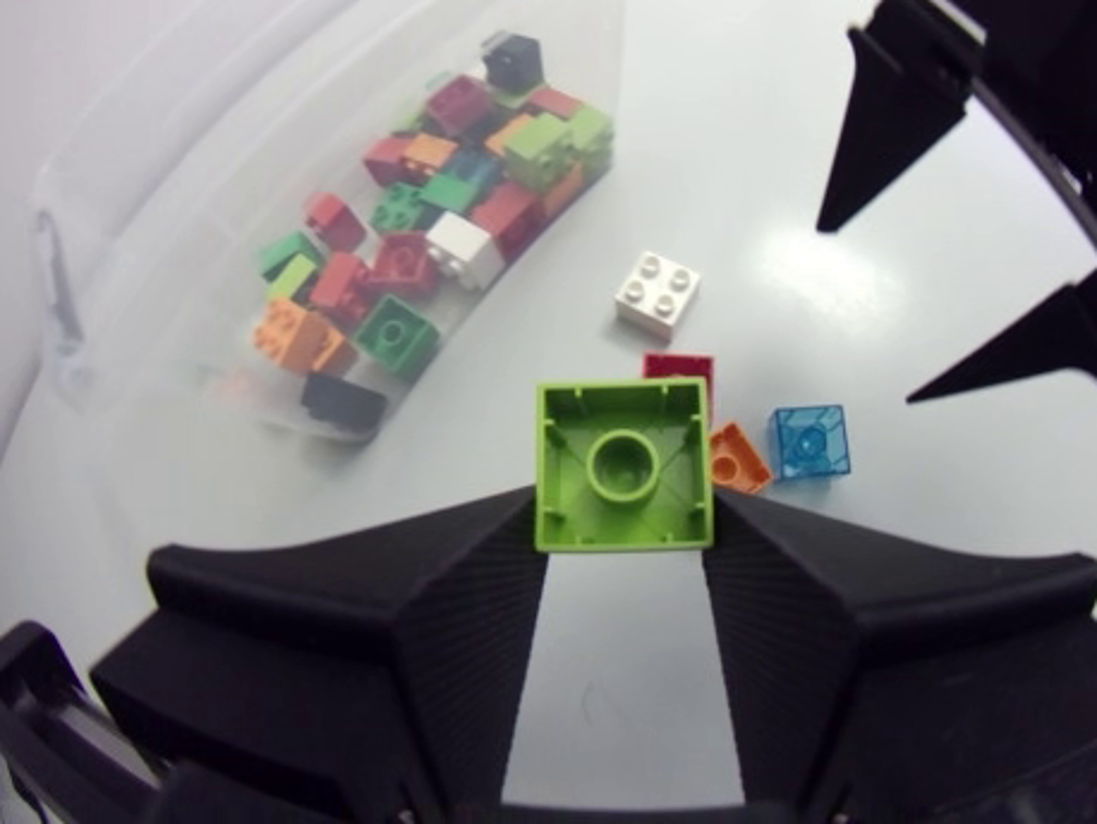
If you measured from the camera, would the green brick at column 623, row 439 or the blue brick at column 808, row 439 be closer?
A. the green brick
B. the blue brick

A. the green brick

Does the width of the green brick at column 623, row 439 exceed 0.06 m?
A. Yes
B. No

B. No

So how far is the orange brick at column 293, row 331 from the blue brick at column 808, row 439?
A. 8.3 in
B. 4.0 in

A. 8.3 in

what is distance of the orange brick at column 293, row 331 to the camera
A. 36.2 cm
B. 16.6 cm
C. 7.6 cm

B. 16.6 cm

